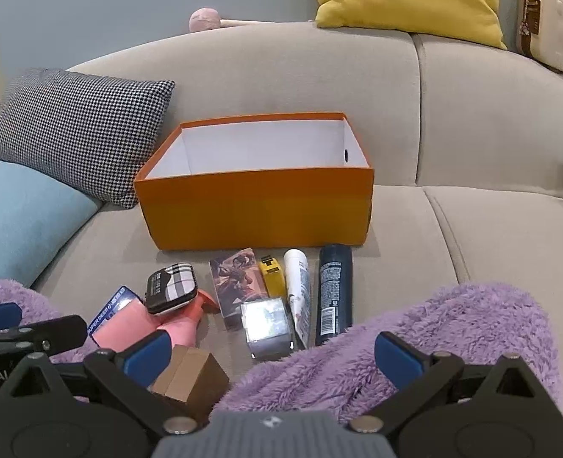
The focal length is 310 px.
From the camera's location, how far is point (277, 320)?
0.34 metres

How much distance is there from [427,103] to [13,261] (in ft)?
2.46

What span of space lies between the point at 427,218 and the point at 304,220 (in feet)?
0.73

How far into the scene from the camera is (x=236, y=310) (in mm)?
371

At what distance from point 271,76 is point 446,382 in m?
0.56

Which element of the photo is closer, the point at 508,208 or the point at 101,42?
the point at 508,208

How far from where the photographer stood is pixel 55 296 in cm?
42.1

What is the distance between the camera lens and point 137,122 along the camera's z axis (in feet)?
1.68

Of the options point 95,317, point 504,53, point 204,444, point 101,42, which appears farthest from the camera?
point 101,42

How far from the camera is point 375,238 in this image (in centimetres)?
46.7

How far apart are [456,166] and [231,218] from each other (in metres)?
0.43

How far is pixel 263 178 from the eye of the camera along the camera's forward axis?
373 millimetres

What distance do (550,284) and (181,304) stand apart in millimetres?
524

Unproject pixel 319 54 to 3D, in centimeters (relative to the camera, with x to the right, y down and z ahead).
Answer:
(6.7, -30.9, 50.6)

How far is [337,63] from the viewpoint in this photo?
50.7 centimetres

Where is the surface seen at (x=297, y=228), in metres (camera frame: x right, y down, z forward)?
(0.020, 0.000, 0.421)

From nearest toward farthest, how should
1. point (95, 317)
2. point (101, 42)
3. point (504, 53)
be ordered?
point (95, 317) < point (504, 53) < point (101, 42)

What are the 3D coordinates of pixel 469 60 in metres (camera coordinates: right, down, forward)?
(0.346, -0.322, 0.462)

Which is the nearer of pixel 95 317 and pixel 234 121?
pixel 95 317

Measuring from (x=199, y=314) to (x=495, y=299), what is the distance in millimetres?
323

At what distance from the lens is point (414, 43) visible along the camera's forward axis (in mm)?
484

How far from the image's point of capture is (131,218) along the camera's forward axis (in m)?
0.54

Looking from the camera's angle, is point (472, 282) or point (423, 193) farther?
point (423, 193)
